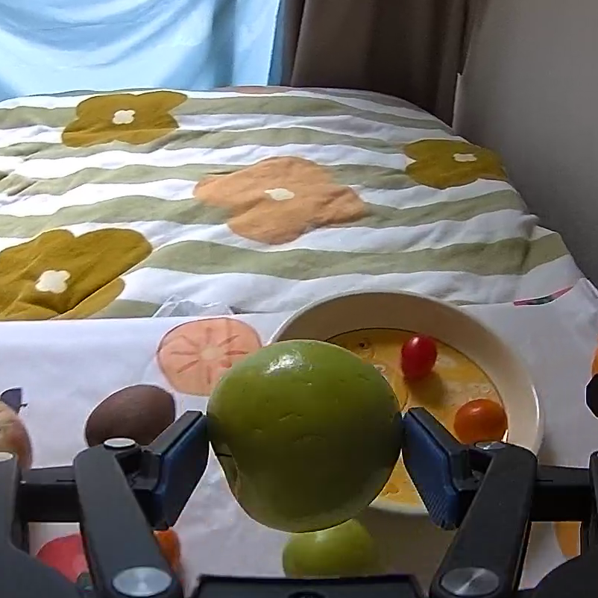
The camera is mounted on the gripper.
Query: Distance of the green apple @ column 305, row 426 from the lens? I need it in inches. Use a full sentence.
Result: Looking through the camera, the green apple @ column 305, row 426 is about 5.1 inches away.
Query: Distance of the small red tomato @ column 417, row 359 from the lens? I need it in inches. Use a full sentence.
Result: Looking through the camera, the small red tomato @ column 417, row 359 is about 16.0 inches away.
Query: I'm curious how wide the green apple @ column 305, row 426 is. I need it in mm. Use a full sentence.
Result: From the image, the width of the green apple @ column 305, row 426 is estimated at 48 millimetres.
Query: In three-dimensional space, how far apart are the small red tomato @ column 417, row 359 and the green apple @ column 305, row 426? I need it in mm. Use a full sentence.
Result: The distance of the small red tomato @ column 417, row 359 from the green apple @ column 305, row 426 is about 291 millimetres.
